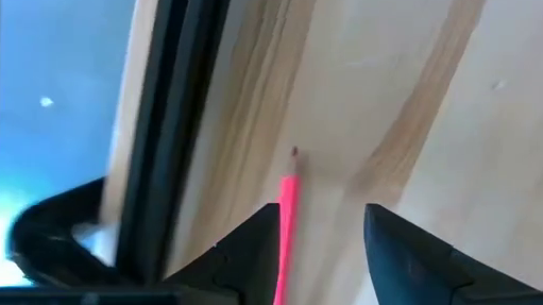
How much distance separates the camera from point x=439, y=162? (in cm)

12.9 cm.

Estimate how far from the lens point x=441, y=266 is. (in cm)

6.3 cm.

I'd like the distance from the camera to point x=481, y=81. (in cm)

11.9 cm.

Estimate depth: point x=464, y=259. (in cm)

6.5 cm.

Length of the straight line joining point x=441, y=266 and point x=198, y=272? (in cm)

4.6 cm.

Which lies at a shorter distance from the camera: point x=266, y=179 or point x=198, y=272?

Point x=198, y=272.

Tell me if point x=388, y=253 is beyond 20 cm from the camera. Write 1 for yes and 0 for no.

0

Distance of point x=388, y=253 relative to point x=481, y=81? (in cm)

7.9 cm.

